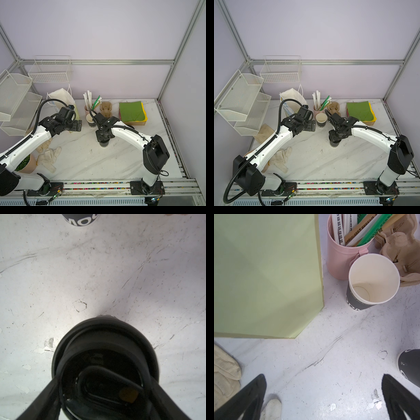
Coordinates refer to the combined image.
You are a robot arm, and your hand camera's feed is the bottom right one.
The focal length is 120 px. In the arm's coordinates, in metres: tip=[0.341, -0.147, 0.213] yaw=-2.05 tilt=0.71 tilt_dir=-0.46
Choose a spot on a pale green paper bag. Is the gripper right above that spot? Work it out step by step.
Pale green paper bag: pixel (235, 276)
Going straight down, the gripper lands at: (326, 358)
Gap right in the image ≈ -0.052 m
Gap up in the image ≈ 0.064 m
Image right, in the arm's axes = (cos(yaw), sin(yaw)) = (cos(-2.05), sin(-2.05)) = (-0.461, -0.887)
Image up, in the arm's axes = (-sin(yaw), cos(yaw)) = (0.887, -0.461)
Move = gap right × image right + gap up × image up = -0.052 × (-0.461, -0.887) + 0.064 × (0.887, -0.461) = (0.081, 0.017) m
New position = tip + move = (0.341, -0.147) + (0.081, 0.017) = (0.422, -0.130) m
Distance to move = √(0.081² + 0.017²) = 0.083 m
Lined up (within 0.02 m)? 0.083 ≥ 0.02, so no
